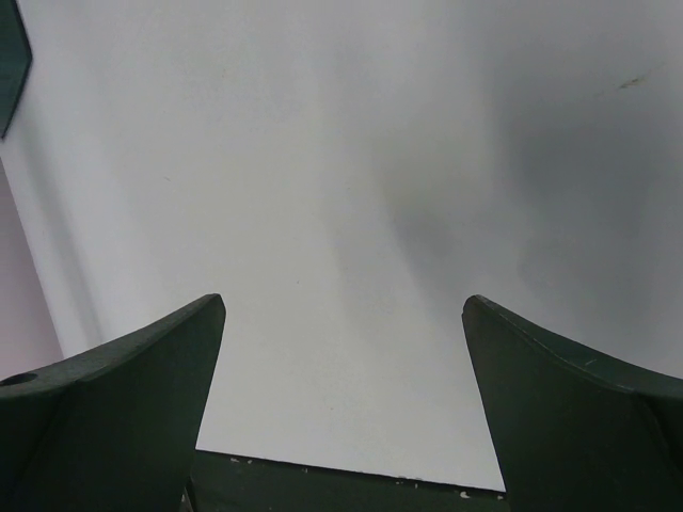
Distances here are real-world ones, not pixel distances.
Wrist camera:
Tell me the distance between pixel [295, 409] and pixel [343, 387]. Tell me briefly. They're about 5.8 centimetres apart.
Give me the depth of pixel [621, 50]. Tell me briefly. Close to 14.1 centimetres.
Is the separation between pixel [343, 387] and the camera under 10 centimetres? No.
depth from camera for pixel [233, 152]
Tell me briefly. It's about 28.8 centimetres away.
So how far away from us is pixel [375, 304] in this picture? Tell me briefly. It's 23.4 centimetres away.
